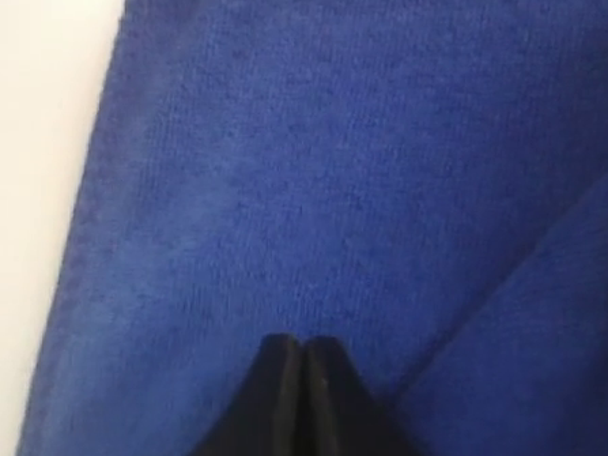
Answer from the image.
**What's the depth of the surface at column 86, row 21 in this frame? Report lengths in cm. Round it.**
15

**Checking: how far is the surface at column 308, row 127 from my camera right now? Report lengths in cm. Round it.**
13

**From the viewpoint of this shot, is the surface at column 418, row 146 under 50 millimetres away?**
No.

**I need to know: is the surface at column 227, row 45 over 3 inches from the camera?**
Yes.

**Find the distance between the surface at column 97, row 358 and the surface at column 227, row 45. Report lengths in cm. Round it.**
7

